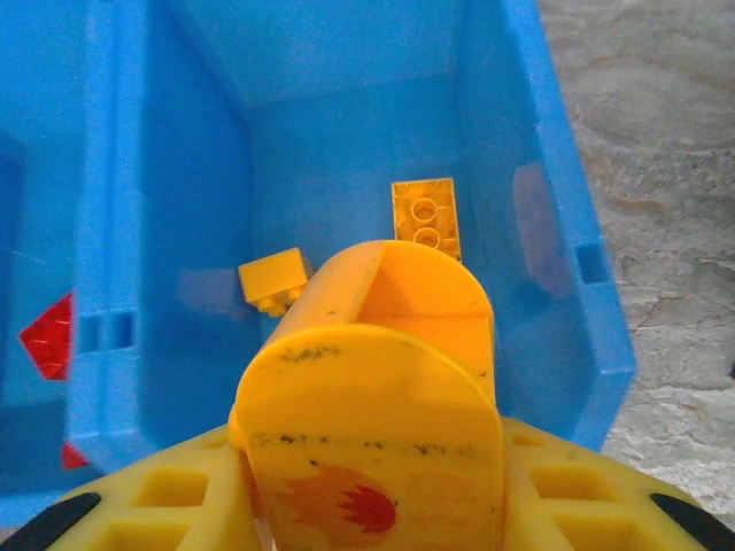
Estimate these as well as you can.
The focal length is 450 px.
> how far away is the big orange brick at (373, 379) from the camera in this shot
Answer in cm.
The big orange brick at (373, 379) sits about 6.0 centimetres away.
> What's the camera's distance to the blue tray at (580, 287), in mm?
Depth: 128 millimetres.
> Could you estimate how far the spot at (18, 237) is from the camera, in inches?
Roughly 10.7 inches.
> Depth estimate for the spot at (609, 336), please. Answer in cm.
12.3 centimetres, roughly.
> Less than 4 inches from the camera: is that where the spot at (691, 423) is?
No.
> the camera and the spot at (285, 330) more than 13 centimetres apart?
No.
